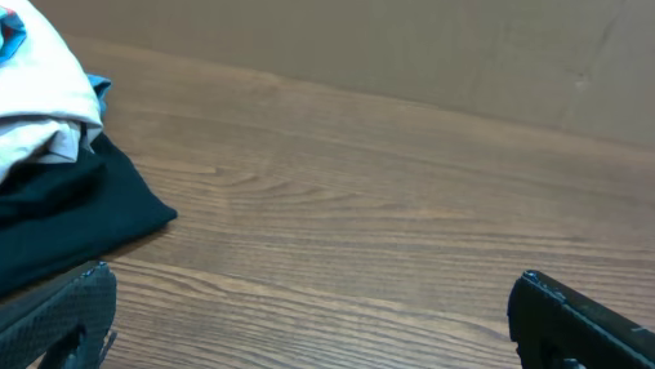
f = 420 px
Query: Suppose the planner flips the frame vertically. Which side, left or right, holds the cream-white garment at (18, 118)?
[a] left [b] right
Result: a
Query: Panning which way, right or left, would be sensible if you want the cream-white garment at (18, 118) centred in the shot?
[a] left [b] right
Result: a
